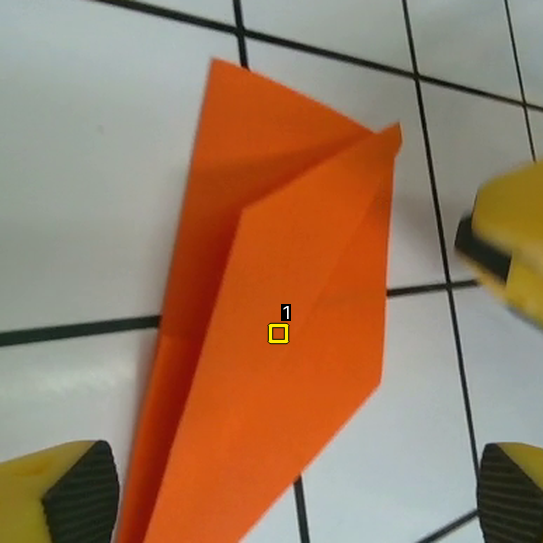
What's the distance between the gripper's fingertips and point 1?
The straight-line distance between the gripper tips and point 1 is 93 mm.
